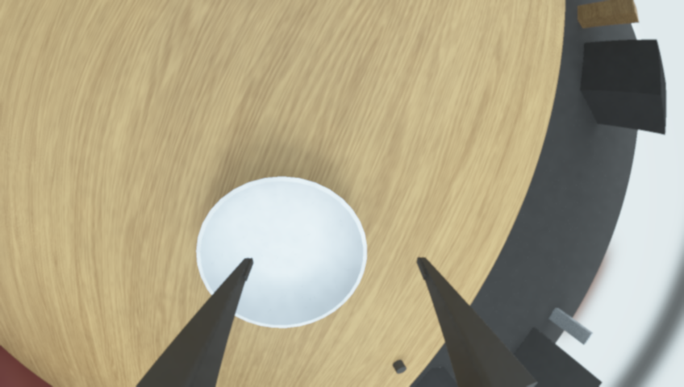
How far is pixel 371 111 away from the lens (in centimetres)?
21.6

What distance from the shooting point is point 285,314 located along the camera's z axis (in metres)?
0.215

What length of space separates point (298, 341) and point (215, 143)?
0.228 metres

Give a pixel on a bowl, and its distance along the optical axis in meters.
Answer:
(285, 250), 0.223 meters

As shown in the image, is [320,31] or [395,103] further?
[395,103]

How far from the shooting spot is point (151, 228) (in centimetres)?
18.8

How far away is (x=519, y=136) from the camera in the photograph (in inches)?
10.67

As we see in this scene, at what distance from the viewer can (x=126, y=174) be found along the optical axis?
0.560ft

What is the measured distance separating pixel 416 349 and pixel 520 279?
1.759m

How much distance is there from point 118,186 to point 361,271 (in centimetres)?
23.3

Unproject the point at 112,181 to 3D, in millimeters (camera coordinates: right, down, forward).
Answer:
(-208, -11, 168)

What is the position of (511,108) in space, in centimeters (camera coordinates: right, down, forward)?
(20.9, -10.5, 25.7)

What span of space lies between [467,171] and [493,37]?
168mm

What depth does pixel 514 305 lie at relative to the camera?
5.258 feet

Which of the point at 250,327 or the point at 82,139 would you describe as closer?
the point at 82,139

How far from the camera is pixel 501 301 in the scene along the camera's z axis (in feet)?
4.966

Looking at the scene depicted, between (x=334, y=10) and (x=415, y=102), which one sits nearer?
(x=334, y=10)

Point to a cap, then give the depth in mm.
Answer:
(399, 366), 303 mm

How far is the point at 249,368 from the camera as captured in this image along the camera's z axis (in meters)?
0.254
